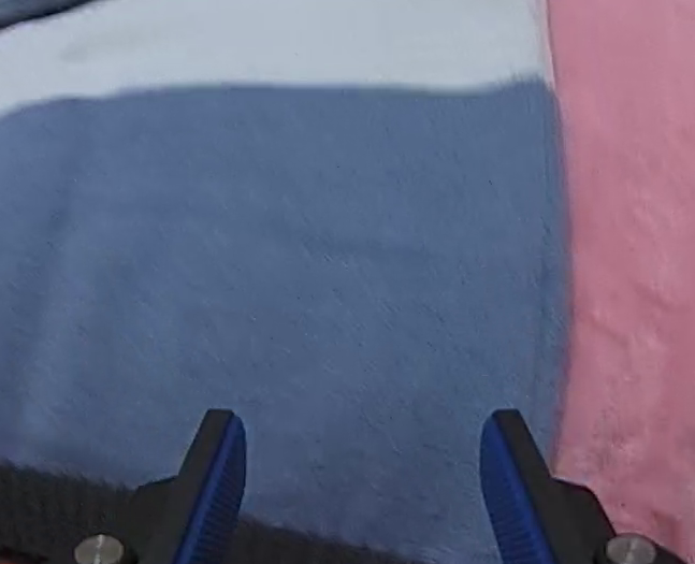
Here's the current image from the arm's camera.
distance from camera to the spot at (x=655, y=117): 22.4 cm
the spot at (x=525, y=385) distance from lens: 18.5 cm
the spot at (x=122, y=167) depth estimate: 25.5 cm
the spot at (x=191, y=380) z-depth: 20.7 cm
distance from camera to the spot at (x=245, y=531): 18.7 cm
